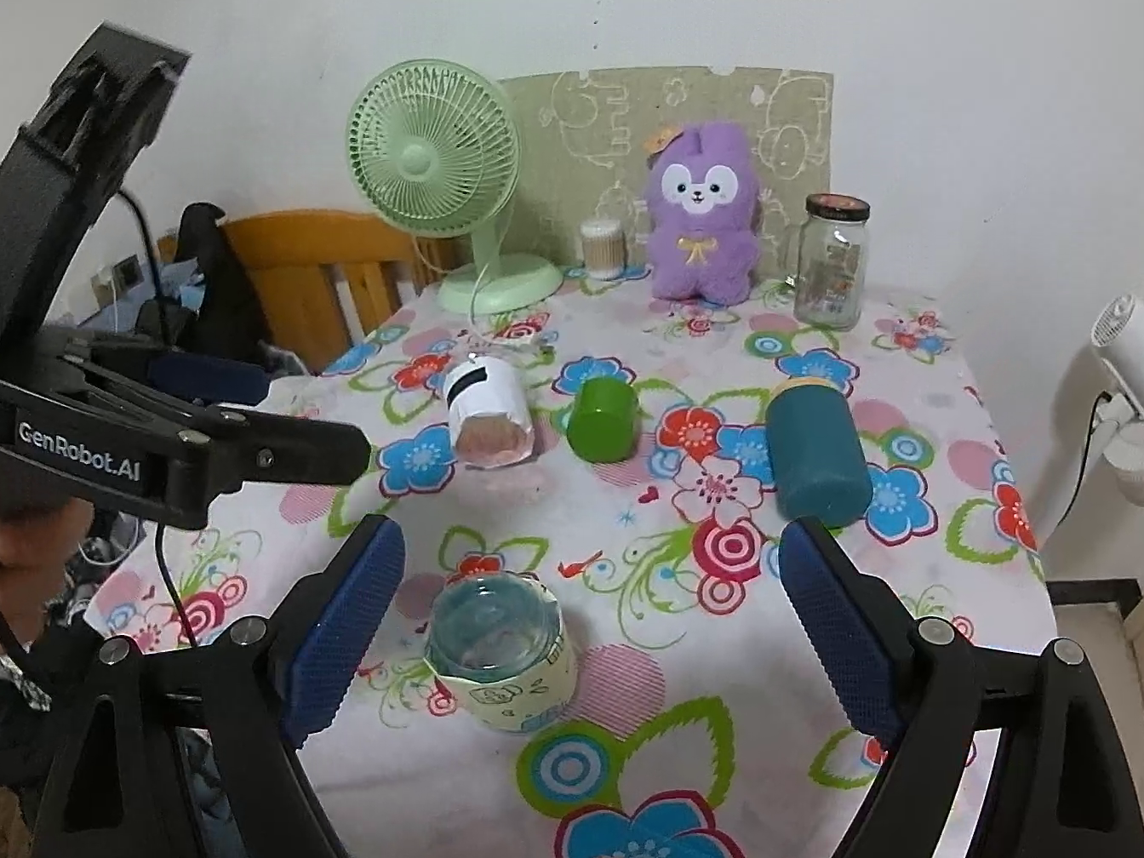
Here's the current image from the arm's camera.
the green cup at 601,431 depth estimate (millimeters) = 372
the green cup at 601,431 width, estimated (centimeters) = 4.9
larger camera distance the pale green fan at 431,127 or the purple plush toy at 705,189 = purple plush toy
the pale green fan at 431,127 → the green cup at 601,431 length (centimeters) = 35.9
